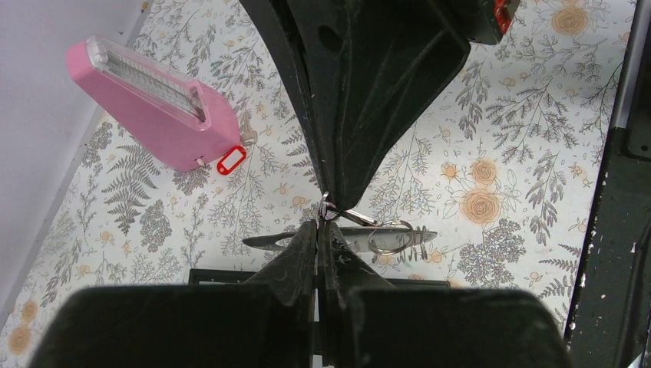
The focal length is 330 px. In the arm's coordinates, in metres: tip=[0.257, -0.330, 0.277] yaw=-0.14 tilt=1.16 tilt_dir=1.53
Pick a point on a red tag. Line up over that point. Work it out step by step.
Red tag: at (233, 157)
Where the gripper would land: (374, 260)
Error right in the image ≈ -0.189 m
Error up in the image ≈ 0.143 m
Image right, in the arm's axes = (cos(yaw), sin(yaw)) = (cos(-0.14), sin(-0.14)) = (0.990, -0.140)
Image up, in the arm's axes = (-sin(yaw), cos(yaw)) = (0.140, 0.990)
Move = error right × image right + error up × image up = -0.189 × (0.990, -0.140) + 0.143 × (0.140, 0.990) = (-0.167, 0.168) m
New position = tip + move = (0.257, -0.330) + (-0.167, 0.168) = (0.090, -0.162) m
Length of the move = √((-0.167)² + 0.168²) = 0.237 m
Already lined up (within 0.02 m)? 0.237 ≥ 0.02, so no
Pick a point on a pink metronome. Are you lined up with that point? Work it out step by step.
Pink metronome: at (175, 114)
Where the gripper would land: (374, 260)
Error right in the image ≈ -0.213 m
Error up in the image ≈ 0.162 m
Image right, in the arm's axes = (cos(yaw), sin(yaw)) = (cos(-0.14), sin(-0.14)) = (0.990, -0.140)
Image up, in the arm's axes = (-sin(yaw), cos(yaw)) = (0.140, 0.990)
Move = error right × image right + error up × image up = -0.213 × (0.990, -0.140) + 0.162 × (0.140, 0.990) = (-0.188, 0.190) m
New position = tip + move = (0.257, -0.330) + (-0.188, 0.190) = (0.069, -0.140) m
Length of the move = √((-0.188)² + 0.190²) = 0.267 m
Lined up (within 0.02 m)? 0.267 ≥ 0.02, so no
